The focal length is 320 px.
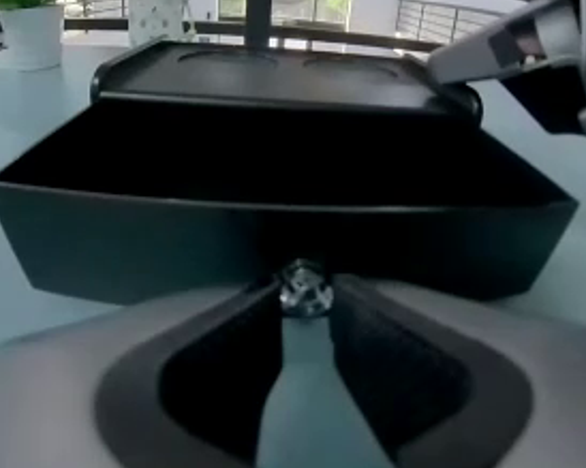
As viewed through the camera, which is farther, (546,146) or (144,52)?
(546,146)

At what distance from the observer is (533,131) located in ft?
1.214

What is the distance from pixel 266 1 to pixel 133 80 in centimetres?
57.8

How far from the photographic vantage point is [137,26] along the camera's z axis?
0.350 metres

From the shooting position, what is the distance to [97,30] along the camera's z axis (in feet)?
2.008

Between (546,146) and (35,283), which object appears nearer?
(35,283)

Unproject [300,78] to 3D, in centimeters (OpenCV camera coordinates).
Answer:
(0.5, -9.8, 18.7)

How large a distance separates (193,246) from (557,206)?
16.3cm

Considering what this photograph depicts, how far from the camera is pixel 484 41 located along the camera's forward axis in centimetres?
13.7

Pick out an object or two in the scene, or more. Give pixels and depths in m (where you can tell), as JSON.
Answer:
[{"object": "small metal knob", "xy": [302, 289]}, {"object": "box lid", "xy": [270, 71], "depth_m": 0.193}]

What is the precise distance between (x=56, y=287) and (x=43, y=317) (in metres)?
0.016

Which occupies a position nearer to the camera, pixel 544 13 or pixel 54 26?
pixel 544 13

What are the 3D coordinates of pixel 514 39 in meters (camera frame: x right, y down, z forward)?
(0.118, -0.092, 0.125)

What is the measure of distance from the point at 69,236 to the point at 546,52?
0.242 m

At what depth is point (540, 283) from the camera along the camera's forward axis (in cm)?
17.5

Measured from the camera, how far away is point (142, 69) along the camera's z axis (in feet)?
0.590

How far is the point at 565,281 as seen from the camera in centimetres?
17.6

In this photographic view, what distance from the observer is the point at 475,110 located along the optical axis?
16.9 centimetres
